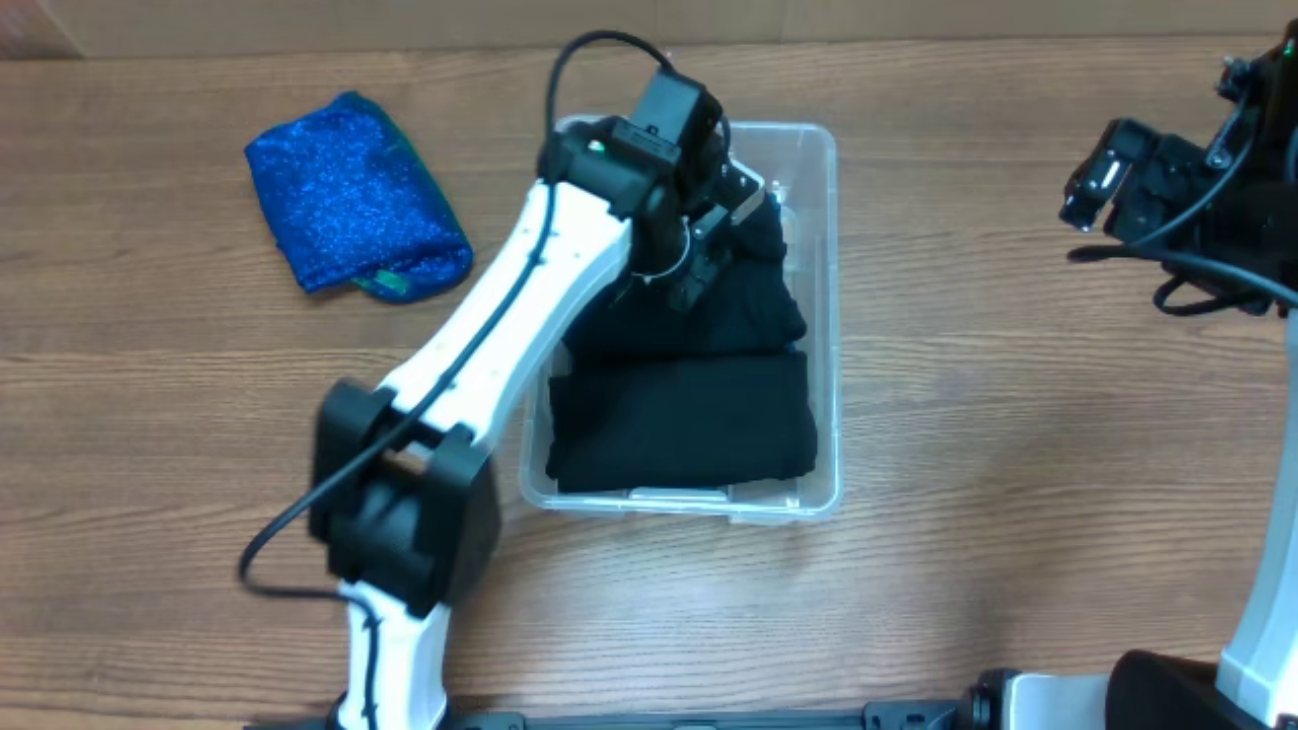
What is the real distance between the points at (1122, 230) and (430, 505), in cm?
42.3
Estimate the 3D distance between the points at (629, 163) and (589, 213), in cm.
4.8
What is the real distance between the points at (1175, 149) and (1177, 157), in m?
0.005
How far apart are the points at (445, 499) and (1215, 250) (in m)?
0.426
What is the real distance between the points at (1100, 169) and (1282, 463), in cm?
21.6
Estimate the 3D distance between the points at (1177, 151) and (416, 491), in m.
0.477
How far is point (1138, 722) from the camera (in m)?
0.460
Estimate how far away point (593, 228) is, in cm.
54.3
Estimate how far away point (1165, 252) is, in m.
0.546
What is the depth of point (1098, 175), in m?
0.559
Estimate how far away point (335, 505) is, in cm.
49.5
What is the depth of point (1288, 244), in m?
0.393
